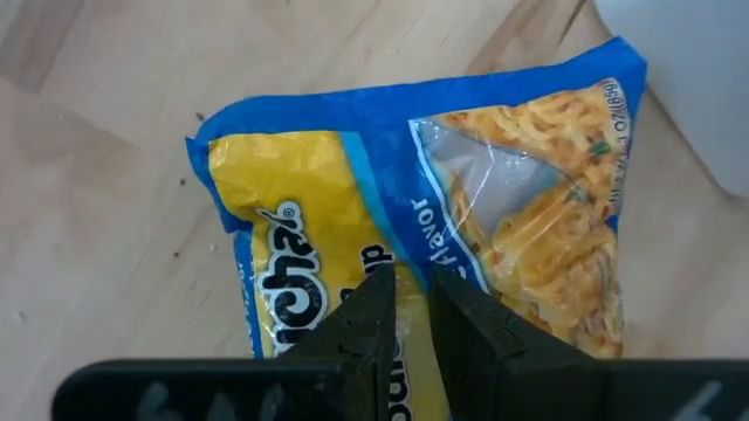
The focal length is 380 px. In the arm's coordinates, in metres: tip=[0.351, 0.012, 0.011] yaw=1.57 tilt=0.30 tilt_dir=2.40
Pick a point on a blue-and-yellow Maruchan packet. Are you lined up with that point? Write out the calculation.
Blue-and-yellow Maruchan packet: at (515, 235)
Spot straight below the gripper: (412, 280)
Error right in the image ≈ 0.022 m
Error up in the image ≈ 0.016 m
Image right, in the arm's axes = (cos(yaw), sin(yaw)) = (cos(1.57), sin(1.57)) = (0.001, 1.000)
Image up, in the arm's axes = (-sin(yaw), cos(yaw)) = (-1.000, 0.001)
Move = error right · image right + error up · image up = 0.022 · (0.001, 1.000) + 0.016 · (-1.000, 0.001) = (-0.016, 0.022) m
Target = tip + move = (0.351, 0.012) + (-0.016, 0.022) = (0.335, 0.034) m
Distance to move = √((-0.016)² + 0.022²) = 0.027 m
Lined up (within 0.02 m)? 0.027 ≥ 0.02, so no
